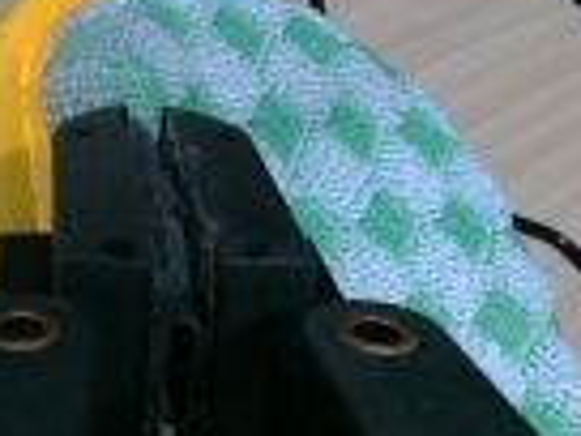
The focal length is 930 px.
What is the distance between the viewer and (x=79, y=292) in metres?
0.08

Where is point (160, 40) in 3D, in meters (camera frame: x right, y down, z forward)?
(-0.021, -0.029, 0.149)

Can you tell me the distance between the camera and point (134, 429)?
0.276ft

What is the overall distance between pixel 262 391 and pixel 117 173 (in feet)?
0.09

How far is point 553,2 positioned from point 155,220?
0.29m

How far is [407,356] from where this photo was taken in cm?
7.5

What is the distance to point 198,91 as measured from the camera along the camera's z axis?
0.480 feet

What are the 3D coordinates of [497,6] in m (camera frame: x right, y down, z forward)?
(0.067, -0.072, 0.331)

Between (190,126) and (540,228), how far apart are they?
174 mm

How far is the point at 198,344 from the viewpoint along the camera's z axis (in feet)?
0.28

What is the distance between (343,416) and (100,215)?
0.03 meters

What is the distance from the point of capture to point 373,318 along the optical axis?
0.08 m

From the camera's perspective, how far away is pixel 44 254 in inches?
3.41

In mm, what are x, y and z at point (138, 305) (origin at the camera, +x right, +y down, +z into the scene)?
(-13, 8, 81)

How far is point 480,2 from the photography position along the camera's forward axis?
329 millimetres

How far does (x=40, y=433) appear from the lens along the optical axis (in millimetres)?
61
